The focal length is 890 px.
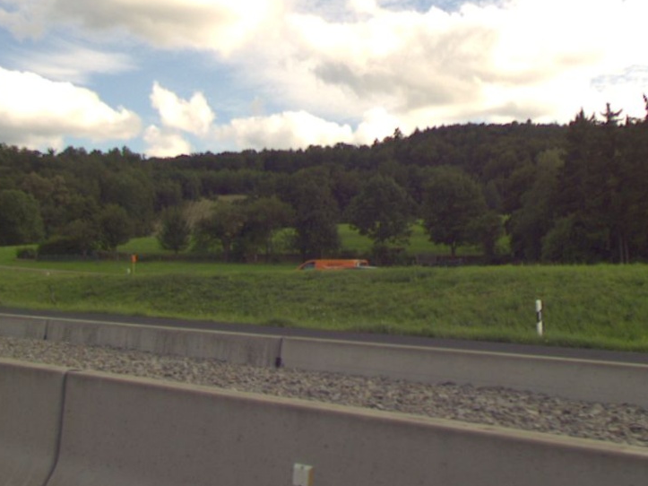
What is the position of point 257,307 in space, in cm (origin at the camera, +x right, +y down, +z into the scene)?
(-234, 221, 3178)

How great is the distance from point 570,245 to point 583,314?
52.7 metres

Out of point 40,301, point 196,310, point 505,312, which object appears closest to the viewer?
point 505,312

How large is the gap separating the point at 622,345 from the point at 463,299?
971 cm

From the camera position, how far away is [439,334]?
21336mm

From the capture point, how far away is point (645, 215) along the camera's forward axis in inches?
2784

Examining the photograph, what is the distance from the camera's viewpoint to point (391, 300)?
2909 centimetres

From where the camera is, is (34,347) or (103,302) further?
(103,302)

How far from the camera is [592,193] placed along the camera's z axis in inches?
2934

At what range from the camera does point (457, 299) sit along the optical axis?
27806 mm

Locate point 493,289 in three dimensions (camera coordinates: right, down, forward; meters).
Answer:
(5.46, 1.44, 28.69)

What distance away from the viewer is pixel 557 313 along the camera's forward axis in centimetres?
2446

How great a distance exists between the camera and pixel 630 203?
3057 inches

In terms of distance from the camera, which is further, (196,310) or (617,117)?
(617,117)

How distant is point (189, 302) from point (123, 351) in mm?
26072

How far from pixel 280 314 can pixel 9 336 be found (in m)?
20.4

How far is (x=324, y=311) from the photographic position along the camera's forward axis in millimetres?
29554

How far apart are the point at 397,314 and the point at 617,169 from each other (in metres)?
52.2

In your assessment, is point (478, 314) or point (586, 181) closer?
point (478, 314)

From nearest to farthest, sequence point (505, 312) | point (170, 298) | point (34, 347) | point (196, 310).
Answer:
point (34, 347)
point (505, 312)
point (196, 310)
point (170, 298)

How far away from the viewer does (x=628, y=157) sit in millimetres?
74074

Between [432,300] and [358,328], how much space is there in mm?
6024

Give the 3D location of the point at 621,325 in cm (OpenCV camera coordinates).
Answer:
(762, 206, 2278)
